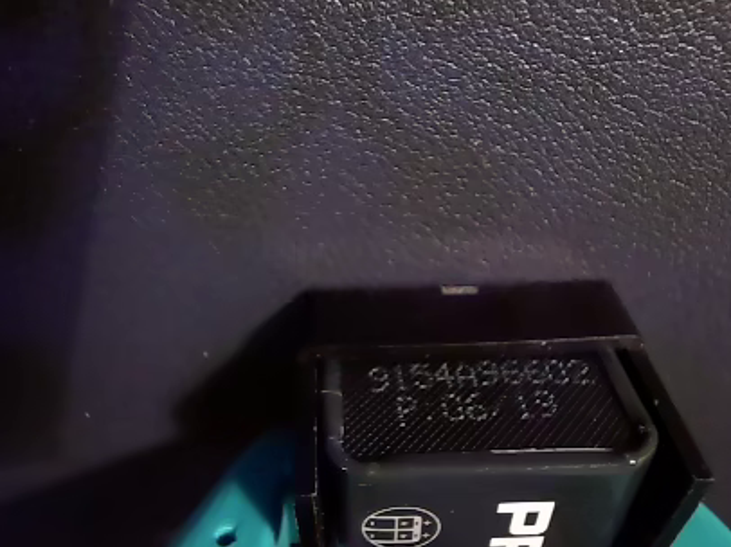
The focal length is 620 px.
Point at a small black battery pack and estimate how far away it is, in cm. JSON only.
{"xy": [481, 439], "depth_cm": 8.4}
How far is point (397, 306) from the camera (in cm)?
10.5
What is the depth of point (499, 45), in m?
0.086
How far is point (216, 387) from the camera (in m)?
0.125
